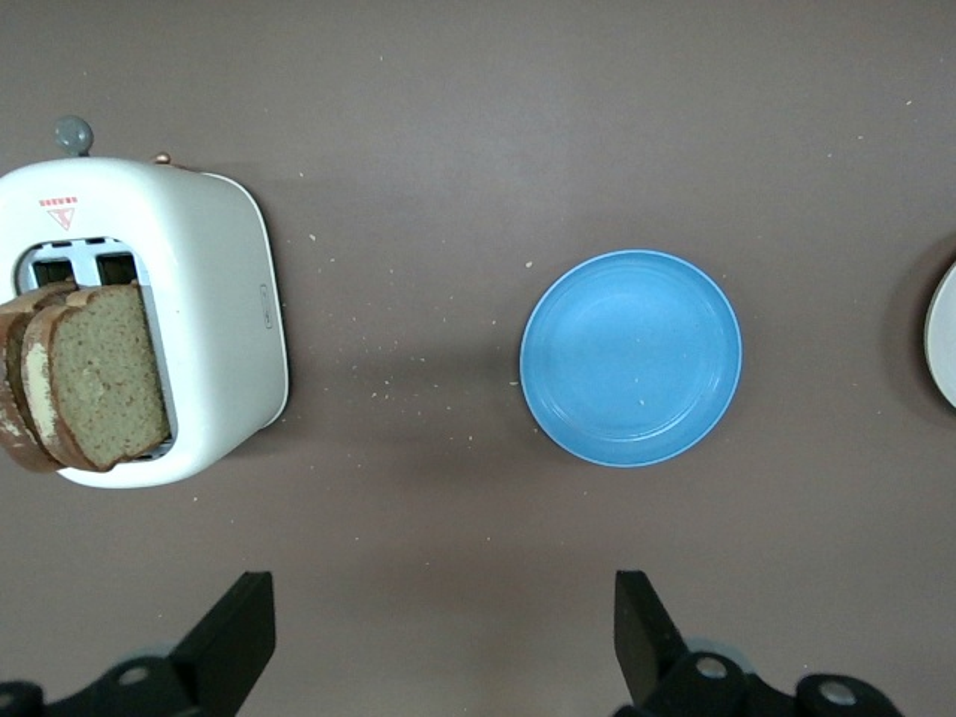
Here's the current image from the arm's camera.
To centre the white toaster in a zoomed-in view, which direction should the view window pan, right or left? Left.
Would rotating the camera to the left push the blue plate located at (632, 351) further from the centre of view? Yes.
